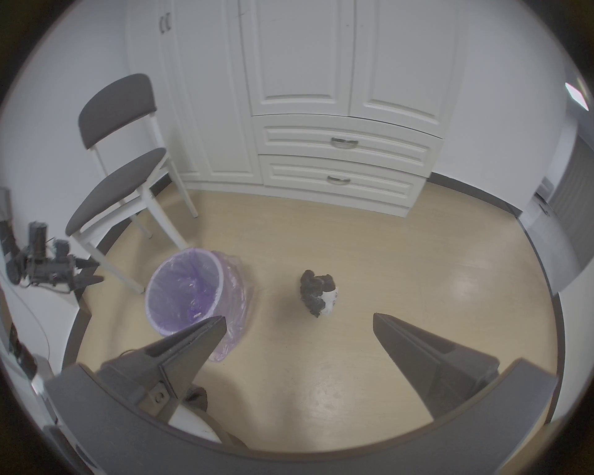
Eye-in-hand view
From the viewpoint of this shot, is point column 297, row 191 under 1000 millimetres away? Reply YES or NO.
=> YES
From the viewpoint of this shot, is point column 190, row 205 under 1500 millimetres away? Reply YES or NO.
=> YES
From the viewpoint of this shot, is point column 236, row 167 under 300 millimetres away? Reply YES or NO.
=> NO
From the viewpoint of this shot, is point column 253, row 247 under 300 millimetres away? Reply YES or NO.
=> NO
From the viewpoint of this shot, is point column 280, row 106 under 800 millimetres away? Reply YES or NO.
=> YES
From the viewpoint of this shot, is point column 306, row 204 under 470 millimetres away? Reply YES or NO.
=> NO
